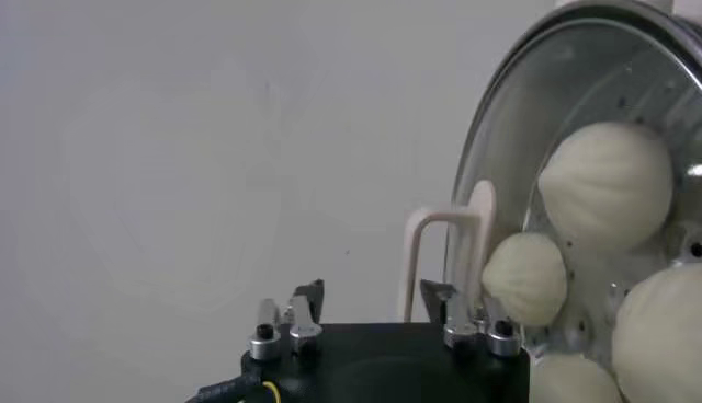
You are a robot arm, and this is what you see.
depth from camera for the steamed baozi at pixel 606,186
1) 40.1cm
2) 58.1cm
3) 27.7cm
4) 19.1cm
4
Report the point-to-point distance between the surface at 246,173 and the steamed baozi at pixel 606,186.
1) 89.0cm
2) 62.4cm
3) 43.8cm
4) 30.7cm
3
Which is closer: the surface at 567,22, the cover at pixel 507,142?
1) the surface at 567,22
2) the cover at pixel 507,142
1
What's the range from the camera to the surface at 246,173?
1) 51.7cm
2) 24.6cm
1
From where this photo was taken, how far away is the surface at 93,315?
1) 53.8cm
2) 117.8cm
1
Verify: the surface at 169,19 has smaller depth from the camera than the surface at 573,250.
1) No
2) Yes
1
